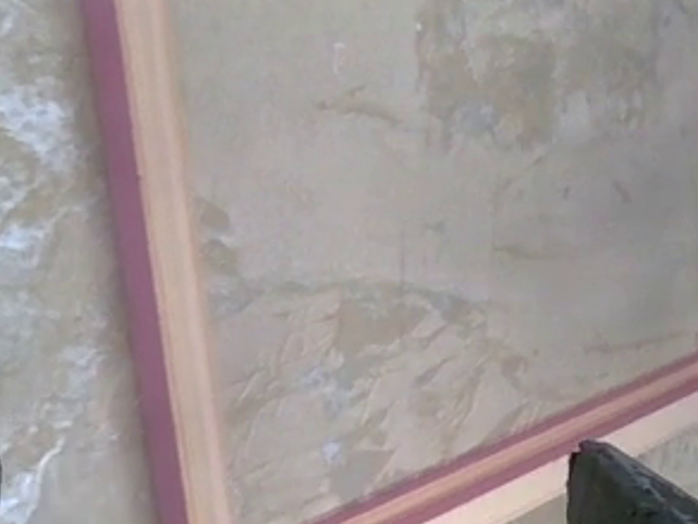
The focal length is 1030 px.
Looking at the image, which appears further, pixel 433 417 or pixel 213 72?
pixel 433 417

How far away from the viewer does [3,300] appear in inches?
10.54

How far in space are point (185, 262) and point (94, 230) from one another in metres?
0.028

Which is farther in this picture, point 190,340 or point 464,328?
point 464,328

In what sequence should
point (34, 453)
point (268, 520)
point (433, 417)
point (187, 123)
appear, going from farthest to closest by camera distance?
point (433, 417), point (268, 520), point (187, 123), point (34, 453)

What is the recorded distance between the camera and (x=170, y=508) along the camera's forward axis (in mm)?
295

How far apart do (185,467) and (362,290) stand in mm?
93

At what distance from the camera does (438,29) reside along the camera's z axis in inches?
14.11

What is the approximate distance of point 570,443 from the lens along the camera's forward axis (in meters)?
0.416

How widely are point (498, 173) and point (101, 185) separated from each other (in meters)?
0.159

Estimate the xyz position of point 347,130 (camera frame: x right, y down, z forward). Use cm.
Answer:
(-0.1, -4.3, 33.7)

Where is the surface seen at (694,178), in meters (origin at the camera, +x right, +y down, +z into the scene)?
(0.156, -0.037, 0.465)

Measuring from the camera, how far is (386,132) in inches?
13.67

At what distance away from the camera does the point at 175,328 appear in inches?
10.97

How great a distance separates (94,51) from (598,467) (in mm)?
192

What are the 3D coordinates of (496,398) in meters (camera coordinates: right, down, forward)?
(0.056, 0.052, 0.394)

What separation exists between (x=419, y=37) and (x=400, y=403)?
0.127 m

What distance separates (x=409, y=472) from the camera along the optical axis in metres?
0.369

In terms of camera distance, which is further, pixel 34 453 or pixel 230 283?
pixel 230 283

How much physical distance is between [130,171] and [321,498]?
13.4 cm

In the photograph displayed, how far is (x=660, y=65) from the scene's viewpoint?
442 millimetres

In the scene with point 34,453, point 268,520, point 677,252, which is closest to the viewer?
point 34,453

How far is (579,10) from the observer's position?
0.407 m
